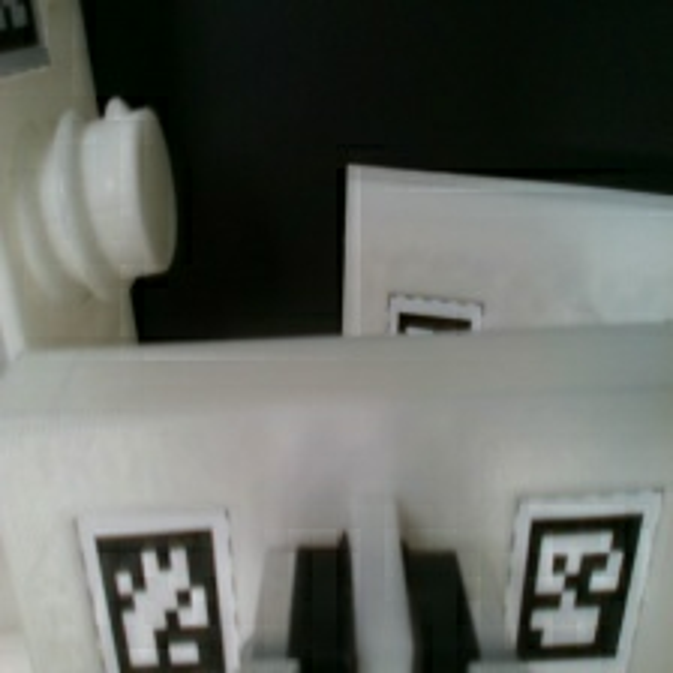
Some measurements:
Relative to the camera, the point at x=163, y=316 sits at a depth of 143 millimeters.
In the depth comparison of the point at x=142, y=184 and the point at x=641, y=136, the closer one is the point at x=142, y=184.
In this photo, of the point at x=115, y=256 and the point at x=452, y=52, the one closer to the camera is the point at x=115, y=256.
From where the picture was taken, the point at x=527, y=118 is about 129 millimeters away.
The point at x=635, y=208 appears at a camera distance of 131 millimeters.
In the real scene, the point at x=635, y=208 and the point at x=115, y=256 are separated by 132 millimeters, point to point.
